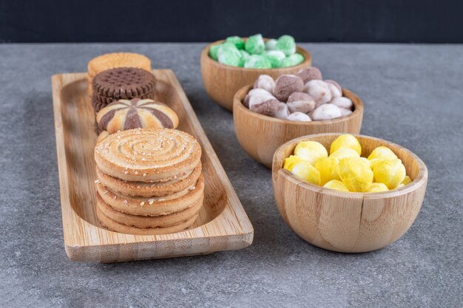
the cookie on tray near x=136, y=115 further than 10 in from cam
yep
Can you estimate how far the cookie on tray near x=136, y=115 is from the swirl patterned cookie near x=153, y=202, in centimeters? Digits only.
13.1
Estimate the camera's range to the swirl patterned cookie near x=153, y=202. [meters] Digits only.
0.619
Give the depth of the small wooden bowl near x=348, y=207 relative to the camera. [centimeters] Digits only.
59.4
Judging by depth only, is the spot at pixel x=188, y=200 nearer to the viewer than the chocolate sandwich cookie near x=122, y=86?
yep
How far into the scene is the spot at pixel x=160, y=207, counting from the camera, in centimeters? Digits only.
62.0
